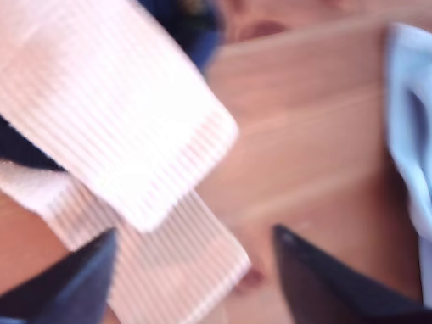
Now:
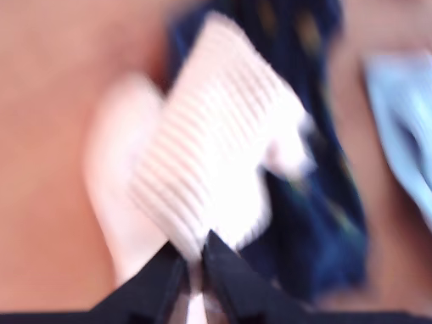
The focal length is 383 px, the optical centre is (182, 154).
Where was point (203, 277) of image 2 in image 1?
on the gripper
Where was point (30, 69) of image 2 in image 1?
out of view
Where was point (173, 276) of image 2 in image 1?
on the gripper
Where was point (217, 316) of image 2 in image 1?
on the gripper
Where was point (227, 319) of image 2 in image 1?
on the gripper
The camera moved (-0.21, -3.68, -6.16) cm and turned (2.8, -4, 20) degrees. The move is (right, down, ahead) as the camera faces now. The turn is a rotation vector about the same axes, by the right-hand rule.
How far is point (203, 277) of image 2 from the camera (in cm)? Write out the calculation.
In image 1: it moves with the camera, so can't triangulate
Estimated depth ≈ 11.4 cm
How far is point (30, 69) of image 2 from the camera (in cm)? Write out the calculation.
In image 1: out of view, so can't triangulate
Estimated depth ≈ 23.4 cm
